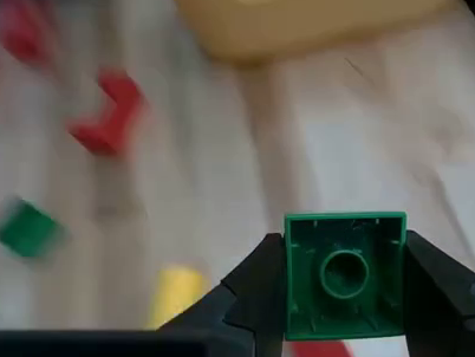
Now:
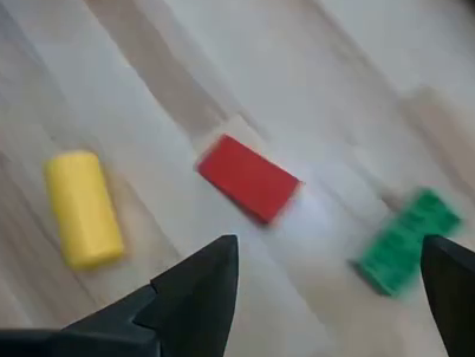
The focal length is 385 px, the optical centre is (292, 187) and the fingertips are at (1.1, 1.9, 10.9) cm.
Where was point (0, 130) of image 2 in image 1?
[149, 227]
